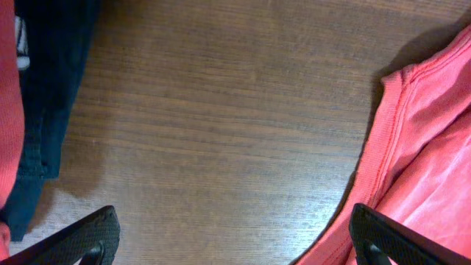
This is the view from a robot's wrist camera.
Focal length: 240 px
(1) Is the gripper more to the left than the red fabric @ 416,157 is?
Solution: yes
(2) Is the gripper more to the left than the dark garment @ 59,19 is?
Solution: no
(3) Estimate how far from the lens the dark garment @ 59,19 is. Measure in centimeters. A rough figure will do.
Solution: 11 centimetres
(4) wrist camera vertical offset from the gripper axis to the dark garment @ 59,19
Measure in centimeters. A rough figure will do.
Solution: up: 7 centimetres
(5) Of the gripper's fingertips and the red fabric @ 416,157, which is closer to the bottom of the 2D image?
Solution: the gripper's fingertips
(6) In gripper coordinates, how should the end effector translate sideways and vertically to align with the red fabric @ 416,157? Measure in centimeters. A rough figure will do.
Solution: right: 14 centimetres / down: 2 centimetres
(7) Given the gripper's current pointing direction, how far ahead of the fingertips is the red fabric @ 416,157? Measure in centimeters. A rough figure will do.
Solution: 8 centimetres
